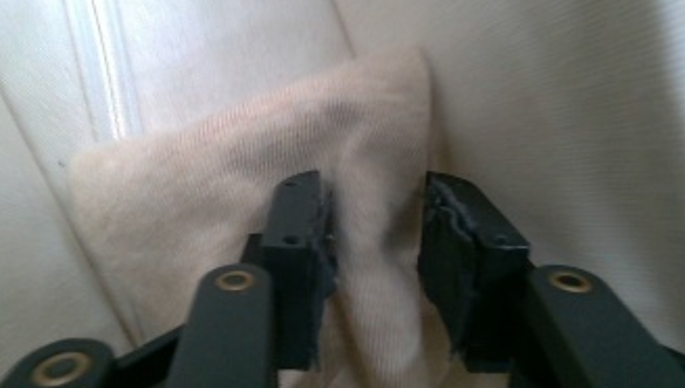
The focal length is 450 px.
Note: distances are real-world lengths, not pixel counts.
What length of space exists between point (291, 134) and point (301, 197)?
0.018 meters

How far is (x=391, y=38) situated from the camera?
0.436 ft

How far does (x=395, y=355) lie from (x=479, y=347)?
2.6 centimetres

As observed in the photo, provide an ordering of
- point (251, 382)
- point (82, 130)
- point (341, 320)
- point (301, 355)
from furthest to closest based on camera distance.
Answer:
point (82, 130) > point (341, 320) > point (301, 355) > point (251, 382)

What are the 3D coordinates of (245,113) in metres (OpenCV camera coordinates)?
(-0.025, -0.020, 0.116)

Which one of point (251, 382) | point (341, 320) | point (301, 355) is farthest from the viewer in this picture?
point (341, 320)

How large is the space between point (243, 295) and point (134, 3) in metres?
0.100

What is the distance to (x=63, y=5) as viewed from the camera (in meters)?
0.121

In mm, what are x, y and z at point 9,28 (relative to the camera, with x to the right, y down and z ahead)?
(-88, -44, 117)

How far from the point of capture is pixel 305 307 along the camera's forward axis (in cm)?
7.7

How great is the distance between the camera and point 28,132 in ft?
0.392

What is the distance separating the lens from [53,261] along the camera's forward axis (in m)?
0.124

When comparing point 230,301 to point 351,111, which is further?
point 351,111

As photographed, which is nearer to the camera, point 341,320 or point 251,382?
point 251,382

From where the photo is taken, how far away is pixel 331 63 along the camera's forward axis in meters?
0.144

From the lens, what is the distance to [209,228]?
3.88 inches

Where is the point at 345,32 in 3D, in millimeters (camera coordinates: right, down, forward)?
(1, -51, 145)

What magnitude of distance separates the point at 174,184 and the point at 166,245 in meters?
0.020

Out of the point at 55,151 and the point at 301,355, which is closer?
the point at 301,355

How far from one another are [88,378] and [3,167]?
3.69 inches

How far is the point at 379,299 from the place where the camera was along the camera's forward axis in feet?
0.324

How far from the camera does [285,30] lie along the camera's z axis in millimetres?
139

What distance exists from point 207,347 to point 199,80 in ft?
0.311
